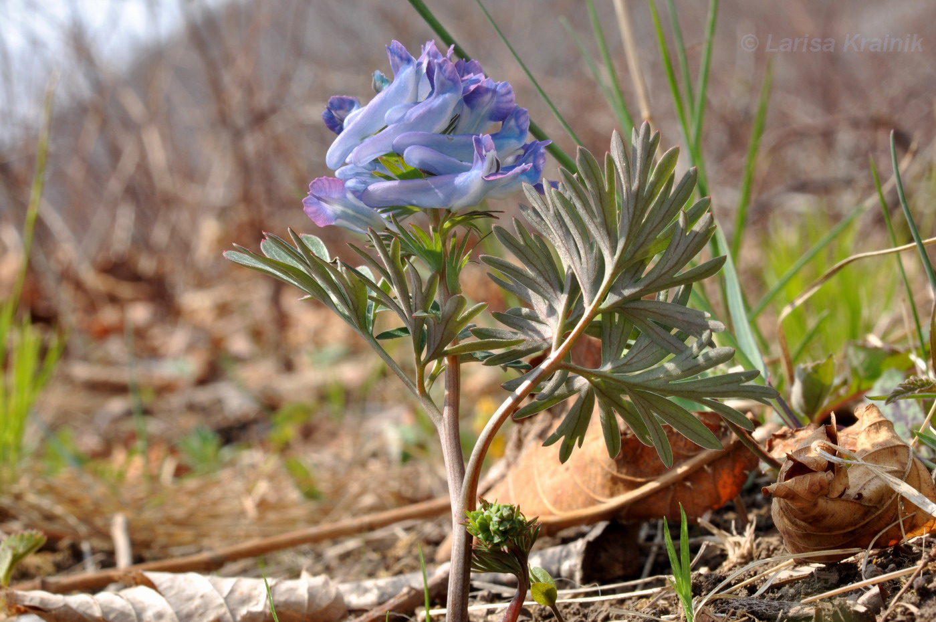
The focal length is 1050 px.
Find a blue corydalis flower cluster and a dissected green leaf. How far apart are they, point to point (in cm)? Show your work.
Blue corydalis flower cluster: at (422, 142), depth ≈ 18.3 cm
Dissected green leaf: at (620, 299), depth ≈ 18.3 cm
Offset across the image ≈ 4.4 cm
Depth offset = 18.3 - 18.3 = 0.0 cm
Straight-line distance = √(offset across the image² + depth offset²) = √(4.4² + 0.0²) = 4.4 cm
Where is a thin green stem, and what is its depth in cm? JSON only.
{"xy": [525, 392], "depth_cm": 18.4}
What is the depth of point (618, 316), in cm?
19.1
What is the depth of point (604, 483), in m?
0.242
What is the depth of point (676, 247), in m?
0.181
